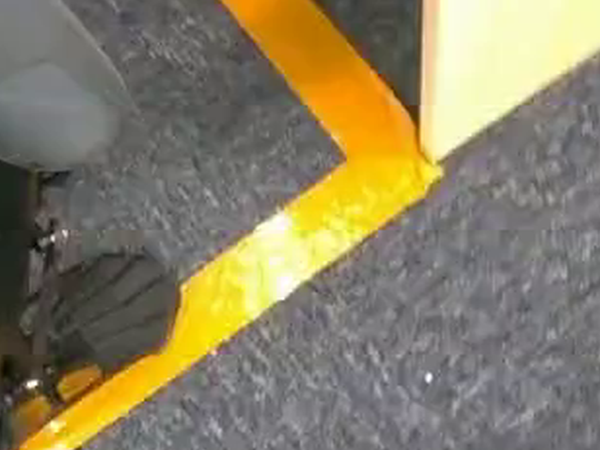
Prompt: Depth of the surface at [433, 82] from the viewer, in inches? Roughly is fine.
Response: 24

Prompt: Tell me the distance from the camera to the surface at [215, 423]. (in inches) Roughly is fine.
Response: 26

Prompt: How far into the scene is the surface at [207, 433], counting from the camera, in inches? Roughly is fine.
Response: 26

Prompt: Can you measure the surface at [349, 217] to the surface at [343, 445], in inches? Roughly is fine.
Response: 7

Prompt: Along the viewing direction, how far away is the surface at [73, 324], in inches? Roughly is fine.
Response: 27

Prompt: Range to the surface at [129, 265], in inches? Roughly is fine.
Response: 28

